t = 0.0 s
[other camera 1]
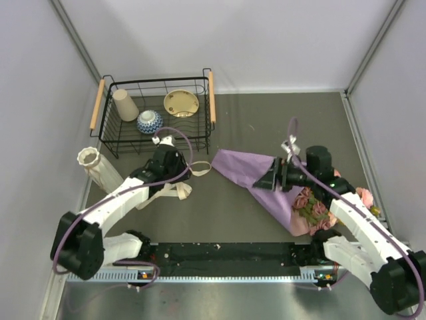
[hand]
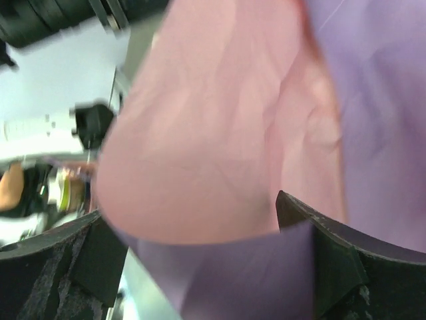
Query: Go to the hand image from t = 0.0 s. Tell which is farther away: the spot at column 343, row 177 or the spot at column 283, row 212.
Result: the spot at column 343, row 177
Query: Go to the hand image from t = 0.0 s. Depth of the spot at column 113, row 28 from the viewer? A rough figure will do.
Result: 282 millimeters
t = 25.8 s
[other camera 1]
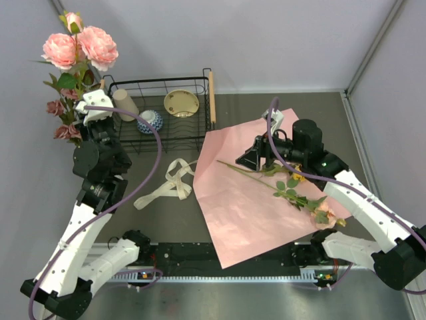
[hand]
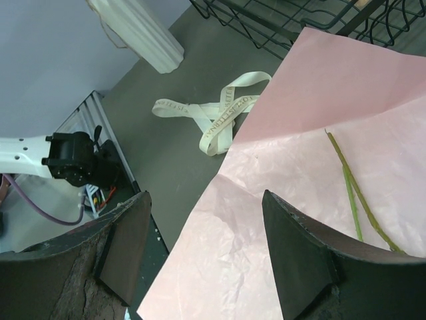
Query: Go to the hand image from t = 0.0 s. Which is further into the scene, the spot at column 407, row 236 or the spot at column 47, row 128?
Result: the spot at column 47, row 128
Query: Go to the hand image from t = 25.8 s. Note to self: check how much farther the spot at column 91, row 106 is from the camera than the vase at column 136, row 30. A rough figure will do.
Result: 222 millimeters
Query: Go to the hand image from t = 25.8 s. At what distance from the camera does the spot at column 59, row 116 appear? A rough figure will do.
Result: 743 millimeters
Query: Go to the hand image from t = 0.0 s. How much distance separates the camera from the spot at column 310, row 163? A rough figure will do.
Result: 251 millimeters
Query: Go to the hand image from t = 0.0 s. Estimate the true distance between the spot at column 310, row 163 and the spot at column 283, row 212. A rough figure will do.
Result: 130 millimeters
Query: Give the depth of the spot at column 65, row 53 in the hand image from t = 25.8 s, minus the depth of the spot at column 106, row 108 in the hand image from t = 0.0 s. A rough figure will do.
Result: 137 millimeters
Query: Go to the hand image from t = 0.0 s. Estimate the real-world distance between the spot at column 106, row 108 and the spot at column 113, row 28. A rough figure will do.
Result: 243 millimeters
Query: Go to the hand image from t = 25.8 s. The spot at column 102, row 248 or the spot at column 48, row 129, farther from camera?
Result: the spot at column 48, row 129
